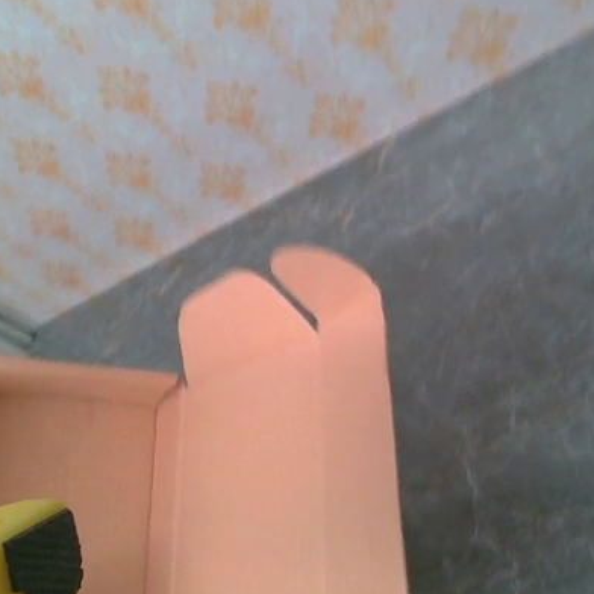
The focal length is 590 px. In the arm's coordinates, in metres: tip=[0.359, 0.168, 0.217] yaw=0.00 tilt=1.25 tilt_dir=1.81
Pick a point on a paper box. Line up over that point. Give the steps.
Paper box: pixel (231, 490)
Where the gripper would land: below the picture
Error right in the picture ≈ -0.144 m
Error up in the picture ≈ 0.077 m
Picture right, in the arm's axes = (cos(yaw), sin(yaw)) = (cos(0.00), sin(0.00)) = (1.000, 0.000)
Picture up, in the arm's axes = (-sin(yaw), cos(yaw)) = (0.000, 1.000)
Move = error right * picture right + error up * picture up = -0.144 * (1.000, 0.000) + 0.077 * (0.000, 1.000) = (-0.144, 0.077) m
New position = tip + move = (0.359, 0.168) + (-0.144, 0.077) = (0.215, 0.245) m
Length of the move = sqrt((-0.144)^2 + 0.077^2) = 0.163 m
Lined up before the move (within 0.02 m)? 0.163 >= 0.02, so no
